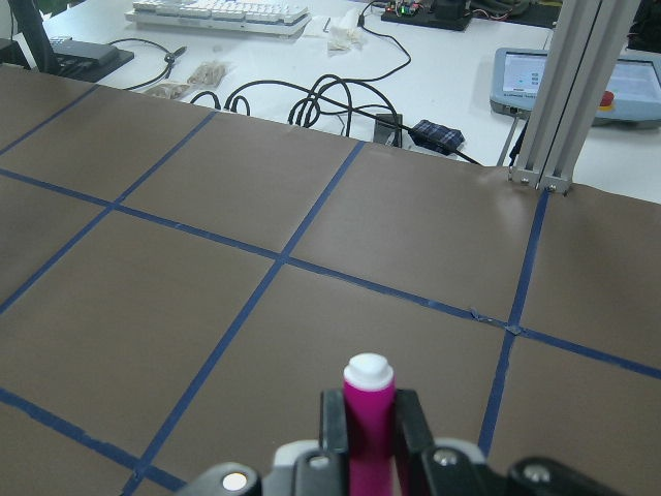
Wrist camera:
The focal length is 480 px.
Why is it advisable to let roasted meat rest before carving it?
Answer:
Resting helps the meat retain its juices when it is carved.
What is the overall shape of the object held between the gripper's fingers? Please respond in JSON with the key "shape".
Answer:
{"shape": "cylindrical"}
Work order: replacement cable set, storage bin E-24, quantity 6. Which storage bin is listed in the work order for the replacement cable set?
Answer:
Bin E-24.
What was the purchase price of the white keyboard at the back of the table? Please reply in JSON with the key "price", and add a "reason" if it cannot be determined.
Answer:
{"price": null, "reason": "The purchase price cannot be determined from the photo."}
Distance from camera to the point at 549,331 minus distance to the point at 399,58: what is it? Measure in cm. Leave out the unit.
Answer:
-53.6
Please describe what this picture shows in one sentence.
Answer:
A gripper holds a pink object with a white top above a brown surface marked with blue lines, with cables, a keyboard and other equipment in the background.
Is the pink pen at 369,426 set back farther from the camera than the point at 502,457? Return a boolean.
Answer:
False
